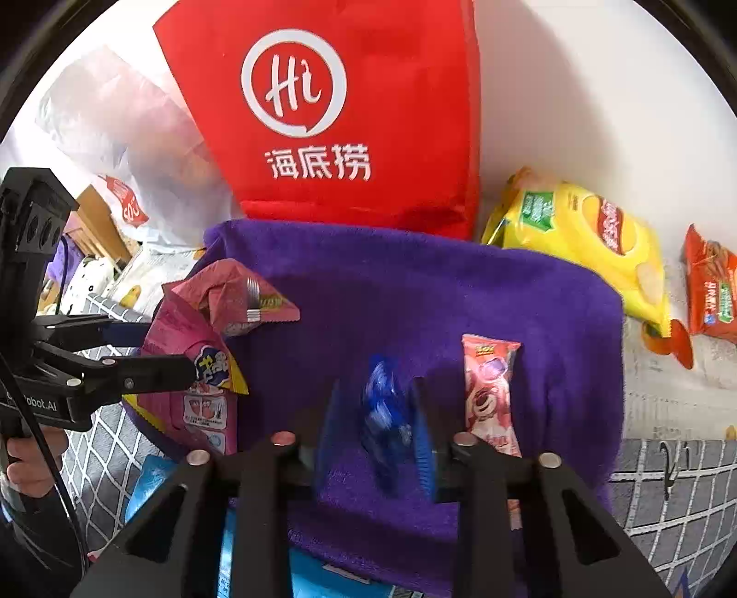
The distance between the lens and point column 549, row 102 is 161 millimetres.
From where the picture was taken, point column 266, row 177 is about 214 millimetres away.
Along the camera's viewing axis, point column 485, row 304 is 189 millimetres out.
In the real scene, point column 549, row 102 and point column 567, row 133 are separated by 34 millimetres, point to point.
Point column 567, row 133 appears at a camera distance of 175 millimetres.
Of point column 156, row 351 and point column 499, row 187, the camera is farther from point column 499, row 187.
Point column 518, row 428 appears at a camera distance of 137 millimetres.
